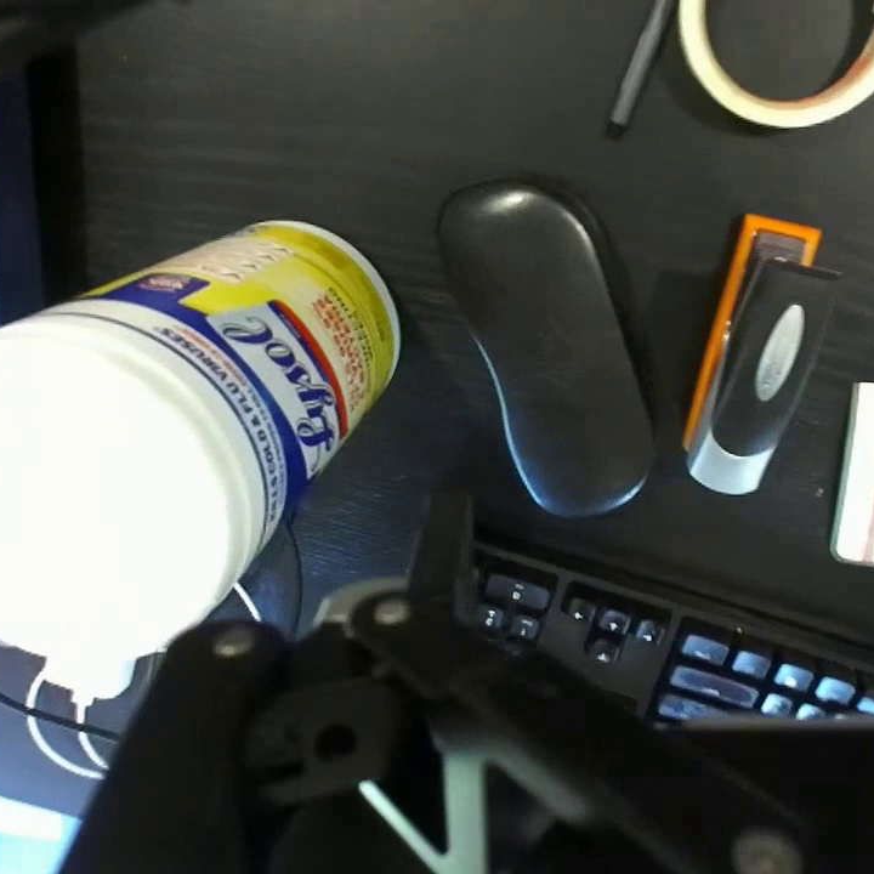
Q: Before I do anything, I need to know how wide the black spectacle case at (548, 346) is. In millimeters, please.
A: 66 mm
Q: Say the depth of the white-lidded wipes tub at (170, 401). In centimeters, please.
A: 25.1 cm
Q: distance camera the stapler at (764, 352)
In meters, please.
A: 0.357 m
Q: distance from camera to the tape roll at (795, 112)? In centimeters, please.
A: 37.4 cm
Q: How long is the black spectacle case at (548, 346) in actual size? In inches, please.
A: 6.3 in
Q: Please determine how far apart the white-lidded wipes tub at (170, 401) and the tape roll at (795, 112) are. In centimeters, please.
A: 27.5 cm
